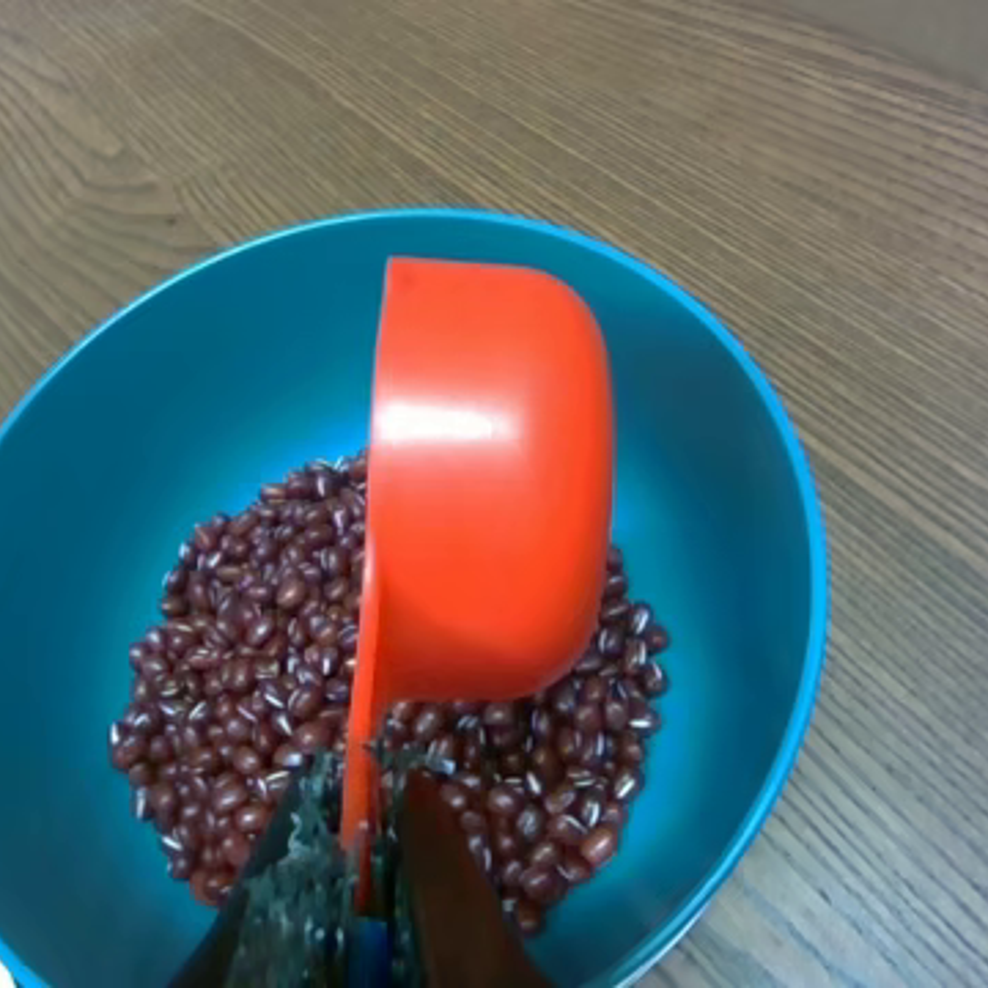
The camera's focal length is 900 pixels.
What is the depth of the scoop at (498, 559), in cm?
10.6
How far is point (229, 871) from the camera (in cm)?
17.9
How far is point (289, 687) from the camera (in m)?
0.195
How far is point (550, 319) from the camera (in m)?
0.109
